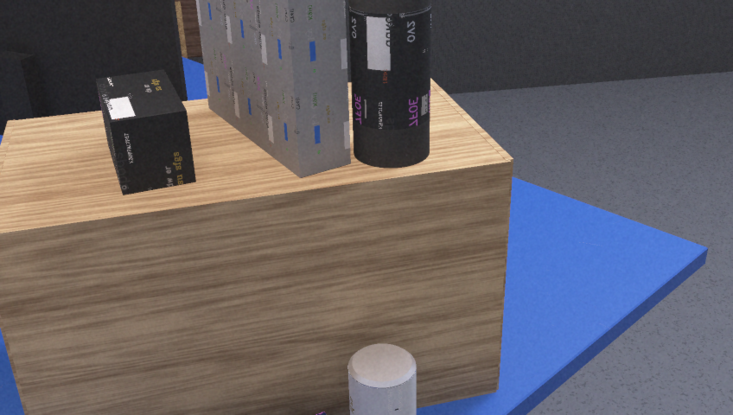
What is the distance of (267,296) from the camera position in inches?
31.94

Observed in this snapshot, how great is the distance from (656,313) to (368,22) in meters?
1.910

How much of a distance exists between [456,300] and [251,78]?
1.017ft

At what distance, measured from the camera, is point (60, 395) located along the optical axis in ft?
2.629

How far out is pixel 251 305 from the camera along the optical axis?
81.2 centimetres

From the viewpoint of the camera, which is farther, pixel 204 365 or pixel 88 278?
pixel 204 365

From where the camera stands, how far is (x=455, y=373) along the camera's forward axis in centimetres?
92.1

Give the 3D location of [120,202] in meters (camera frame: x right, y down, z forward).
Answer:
(-0.222, -0.004, 0.757)

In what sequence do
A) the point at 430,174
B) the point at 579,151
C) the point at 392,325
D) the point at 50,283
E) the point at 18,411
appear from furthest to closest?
the point at 579,151, the point at 18,411, the point at 392,325, the point at 430,174, the point at 50,283

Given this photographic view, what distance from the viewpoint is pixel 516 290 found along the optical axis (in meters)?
1.130

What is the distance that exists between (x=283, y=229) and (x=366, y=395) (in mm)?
176

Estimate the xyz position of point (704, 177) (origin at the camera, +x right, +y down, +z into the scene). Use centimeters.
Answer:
(127.2, -11.2, 315.7)

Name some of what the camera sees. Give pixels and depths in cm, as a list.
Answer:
- box [146, 131]: 75.0 cm

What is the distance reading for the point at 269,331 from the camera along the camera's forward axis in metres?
0.831

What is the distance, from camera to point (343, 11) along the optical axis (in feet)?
2.445

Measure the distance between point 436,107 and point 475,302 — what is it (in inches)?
8.81

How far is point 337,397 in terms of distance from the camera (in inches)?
35.12

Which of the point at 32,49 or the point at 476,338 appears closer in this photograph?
the point at 476,338
